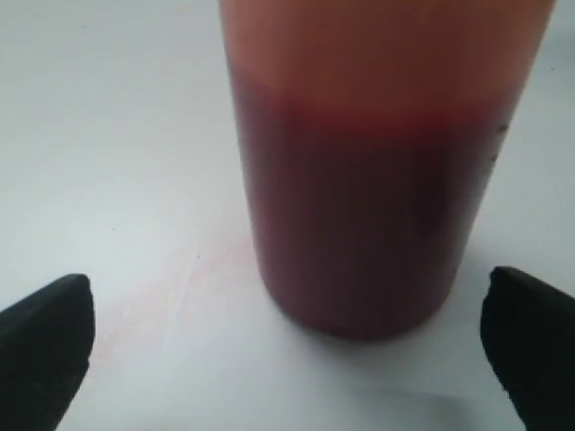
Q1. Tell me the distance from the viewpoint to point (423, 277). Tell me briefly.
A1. Measured from the camera, point (423, 277) is 131 mm away.

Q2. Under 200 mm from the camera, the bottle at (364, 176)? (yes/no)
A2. yes

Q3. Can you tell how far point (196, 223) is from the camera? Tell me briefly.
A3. In this image, the depth of point (196, 223) is roughly 188 mm.

